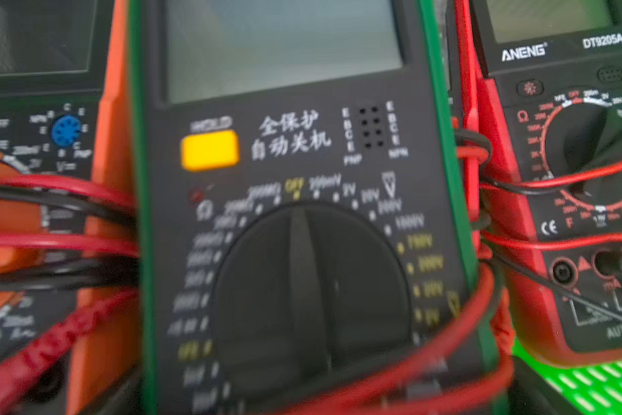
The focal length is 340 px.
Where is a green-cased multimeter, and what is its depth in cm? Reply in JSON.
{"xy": [319, 183], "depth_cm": 8.3}
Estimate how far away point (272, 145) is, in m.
0.084
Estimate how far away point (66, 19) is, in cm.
11.5
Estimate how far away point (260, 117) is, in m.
0.086
